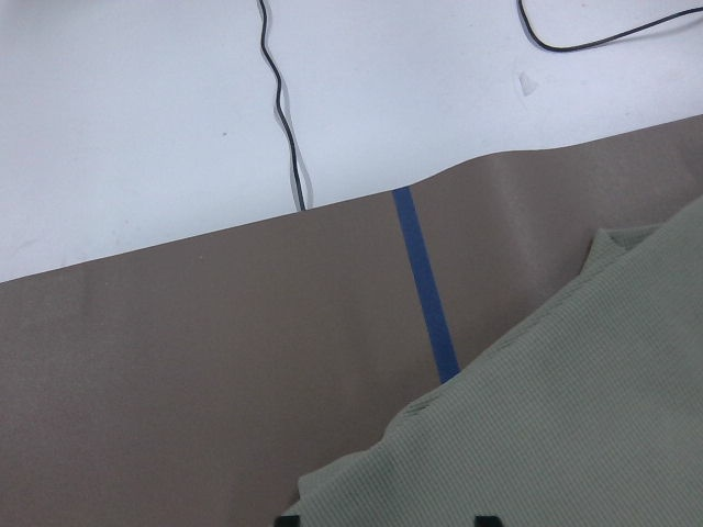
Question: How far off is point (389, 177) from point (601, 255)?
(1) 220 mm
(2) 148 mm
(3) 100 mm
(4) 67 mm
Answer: 2

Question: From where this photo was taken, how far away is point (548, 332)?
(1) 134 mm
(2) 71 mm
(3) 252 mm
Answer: 3

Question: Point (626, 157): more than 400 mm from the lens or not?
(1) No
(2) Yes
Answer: 1

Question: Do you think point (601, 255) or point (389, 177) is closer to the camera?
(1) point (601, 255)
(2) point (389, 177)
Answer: 1

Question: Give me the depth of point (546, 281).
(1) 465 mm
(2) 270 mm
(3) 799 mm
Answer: 2

